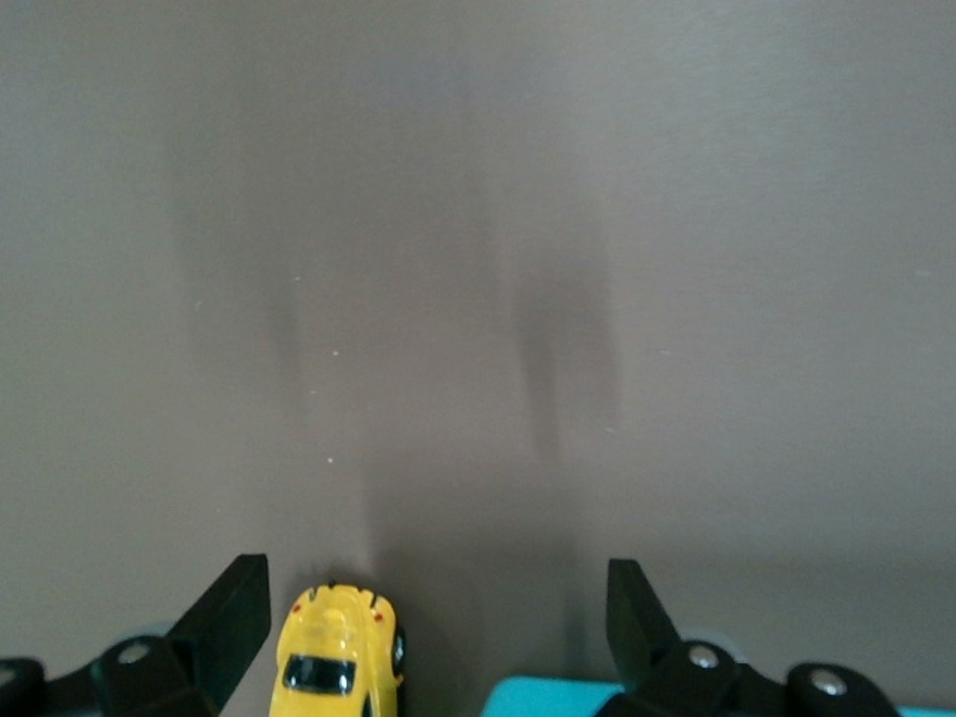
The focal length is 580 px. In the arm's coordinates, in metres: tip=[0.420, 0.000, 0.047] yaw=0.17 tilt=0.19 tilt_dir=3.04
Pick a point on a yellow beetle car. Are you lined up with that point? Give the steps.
Yellow beetle car: pixel (339, 656)
Going straight down, the gripper lands at: (479, 507)
Gap right in the image ≈ -0.045 m
Gap up in the image ≈ -0.047 m
Image right, in the arm's axes = (cos(yaw), sin(yaw)) = (cos(0.17), sin(0.17)) = (0.986, 0.169)
Image up, in the arm's axes = (-sin(yaw), cos(yaw)) = (-0.169, 0.986)
Move = gap right × image right + gap up × image up = -0.045 × (0.986, 0.169) + (-0.047) × (-0.169, 0.986) = (-0.036, -0.054) m
Target = tip + move = (0.420, 0.000) + (-0.036, -0.054) = (0.384, -0.054) m
Length of the move = √((-0.036)² + (-0.054)²) = 0.065 m
Lined up (within 0.02 m)? 0.065 ≥ 0.02, so no
